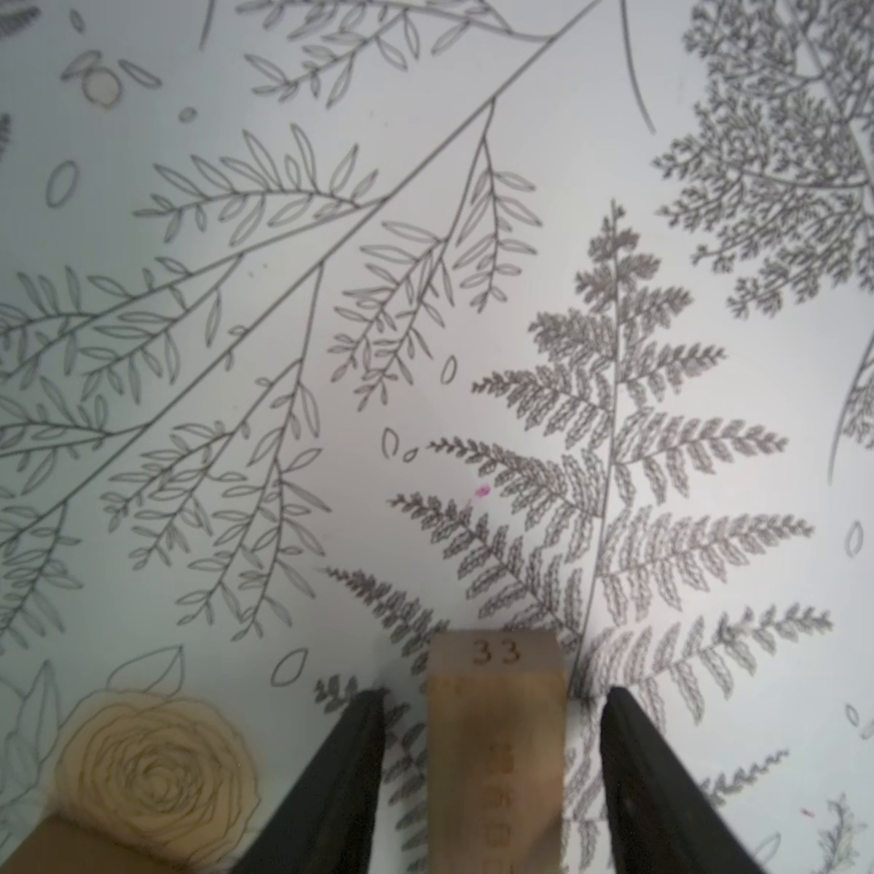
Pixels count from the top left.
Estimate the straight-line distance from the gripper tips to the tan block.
1.0 cm
